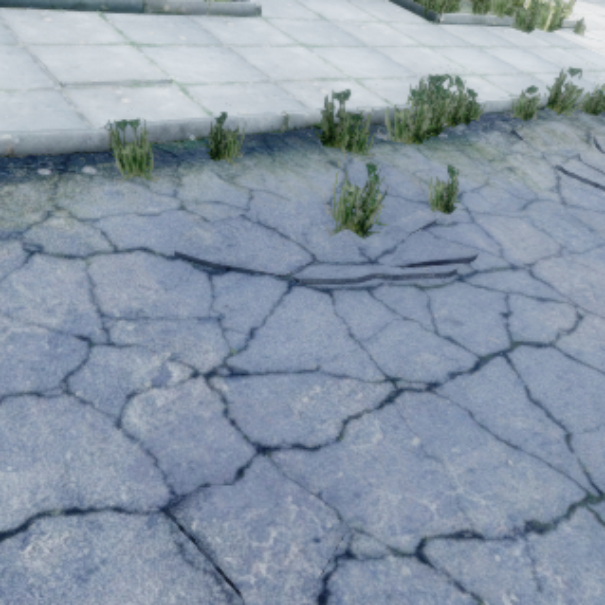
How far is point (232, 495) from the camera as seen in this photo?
244 cm

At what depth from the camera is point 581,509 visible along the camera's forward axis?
2596 mm

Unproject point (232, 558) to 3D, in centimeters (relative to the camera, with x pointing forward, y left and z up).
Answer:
(223, 25, -95)

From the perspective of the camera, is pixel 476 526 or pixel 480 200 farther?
pixel 480 200

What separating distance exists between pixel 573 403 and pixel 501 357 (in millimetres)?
474

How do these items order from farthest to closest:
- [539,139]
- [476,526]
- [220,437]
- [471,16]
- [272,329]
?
[471,16], [539,139], [272,329], [220,437], [476,526]

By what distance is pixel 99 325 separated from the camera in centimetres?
320

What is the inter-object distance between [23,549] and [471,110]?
5.59 m

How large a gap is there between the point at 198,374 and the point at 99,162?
219 centimetres

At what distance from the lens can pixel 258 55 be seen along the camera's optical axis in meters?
6.92

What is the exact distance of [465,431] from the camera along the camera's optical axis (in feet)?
9.52

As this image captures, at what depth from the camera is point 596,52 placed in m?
10.2

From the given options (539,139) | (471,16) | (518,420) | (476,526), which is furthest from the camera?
(471,16)

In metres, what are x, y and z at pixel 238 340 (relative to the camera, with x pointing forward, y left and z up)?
(3.24, 0.32, -0.21)

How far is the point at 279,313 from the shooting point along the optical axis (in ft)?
11.3

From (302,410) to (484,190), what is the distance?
10.2 feet

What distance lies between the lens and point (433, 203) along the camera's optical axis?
475cm

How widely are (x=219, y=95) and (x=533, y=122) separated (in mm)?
3480

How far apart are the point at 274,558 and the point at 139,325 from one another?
1484 millimetres

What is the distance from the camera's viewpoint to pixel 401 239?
4.28 metres

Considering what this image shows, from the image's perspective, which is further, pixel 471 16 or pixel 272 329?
pixel 471 16

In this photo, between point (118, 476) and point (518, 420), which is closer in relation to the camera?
point (118, 476)

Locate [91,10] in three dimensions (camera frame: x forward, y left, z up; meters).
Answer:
(7.11, 2.18, 3.08)
